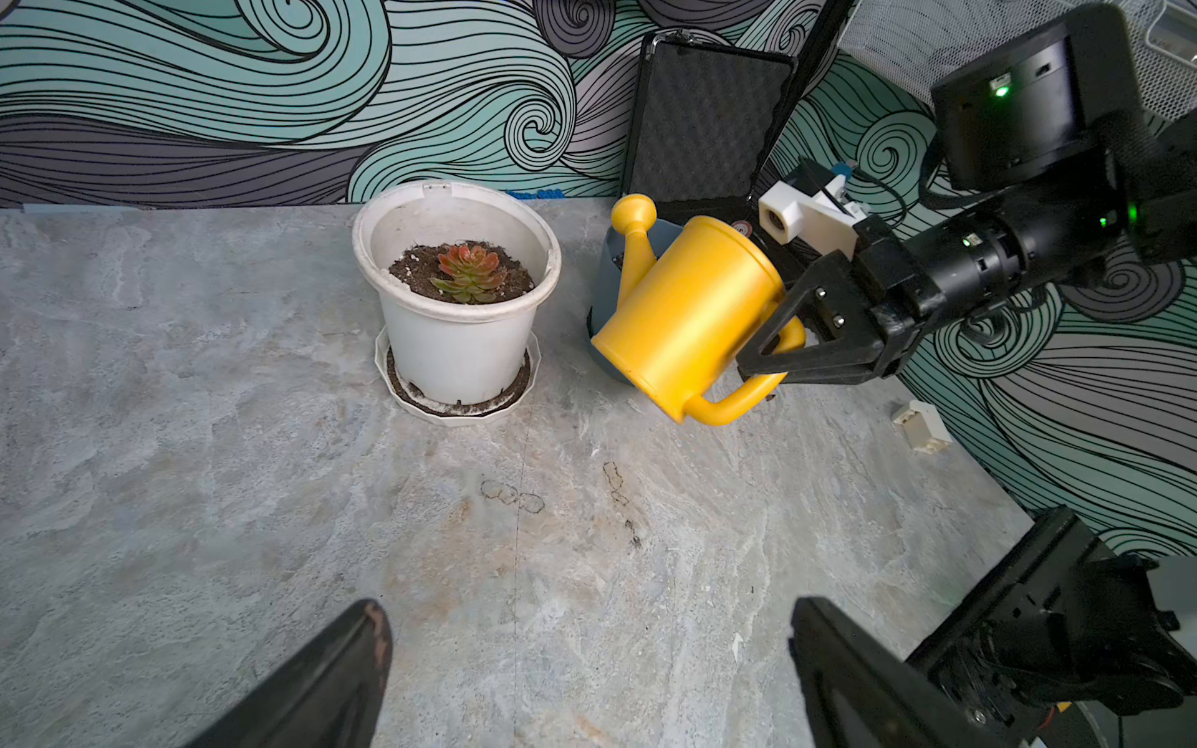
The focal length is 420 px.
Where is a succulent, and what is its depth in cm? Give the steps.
Location: (471, 268)
Opposite edges: (438, 258), (497, 287)
Size in the image = sqrt((497 - 438)^2 + (287 - 258)^2) = 66 px
True size ≈ 5.7 cm
Distance from the camera = focal length * true size / size in the image = 420 * 5.7 / 66 = 36.3 cm
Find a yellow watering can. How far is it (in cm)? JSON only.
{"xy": [700, 297], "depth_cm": 28.6}
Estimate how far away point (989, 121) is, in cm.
22.1
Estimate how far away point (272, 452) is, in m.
0.352
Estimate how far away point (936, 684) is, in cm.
38.2
